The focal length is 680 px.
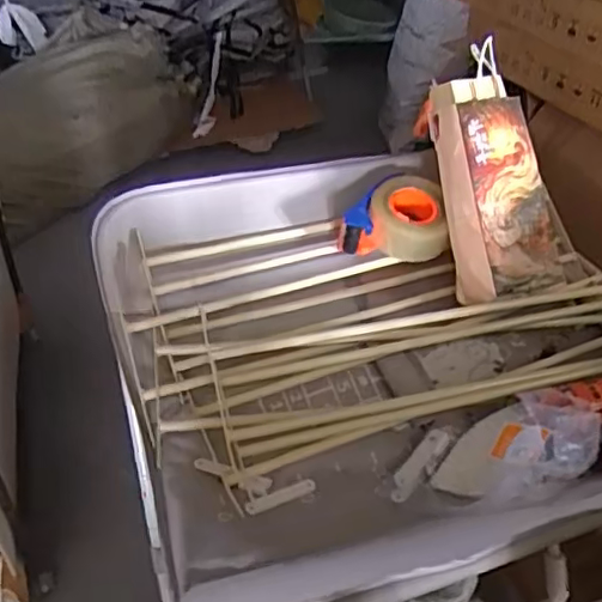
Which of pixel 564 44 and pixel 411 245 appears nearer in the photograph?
pixel 411 245

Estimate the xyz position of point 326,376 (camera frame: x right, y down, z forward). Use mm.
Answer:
(35, 106, 961)

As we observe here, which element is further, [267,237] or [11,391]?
[11,391]

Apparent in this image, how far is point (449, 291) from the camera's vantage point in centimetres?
108.2

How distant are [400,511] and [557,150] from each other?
959 mm

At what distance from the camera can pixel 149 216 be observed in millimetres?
1034

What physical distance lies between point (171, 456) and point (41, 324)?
1.467m

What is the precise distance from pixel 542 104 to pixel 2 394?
154.5 centimetres

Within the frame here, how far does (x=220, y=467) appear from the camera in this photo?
854 millimetres

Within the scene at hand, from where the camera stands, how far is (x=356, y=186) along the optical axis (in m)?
1.117

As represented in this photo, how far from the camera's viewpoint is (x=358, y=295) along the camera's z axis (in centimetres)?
106.3

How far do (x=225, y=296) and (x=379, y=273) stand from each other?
24.7 centimetres

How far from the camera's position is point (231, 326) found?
3.312ft

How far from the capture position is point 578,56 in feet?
4.350

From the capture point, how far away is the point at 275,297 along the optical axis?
1017 mm

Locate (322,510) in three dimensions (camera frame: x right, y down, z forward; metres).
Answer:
(0.026, 0.254, 0.826)

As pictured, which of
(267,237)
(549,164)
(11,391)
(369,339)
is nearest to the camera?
(369,339)

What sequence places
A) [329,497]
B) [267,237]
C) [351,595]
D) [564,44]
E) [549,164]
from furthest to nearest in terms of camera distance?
[549,164], [564,44], [267,237], [329,497], [351,595]

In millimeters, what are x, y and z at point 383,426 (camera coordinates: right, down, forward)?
(106, 161, 875)

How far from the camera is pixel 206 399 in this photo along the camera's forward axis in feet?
3.060

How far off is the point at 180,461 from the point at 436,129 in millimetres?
585

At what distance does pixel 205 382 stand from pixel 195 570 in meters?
0.267

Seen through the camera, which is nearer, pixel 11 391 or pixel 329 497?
pixel 329 497
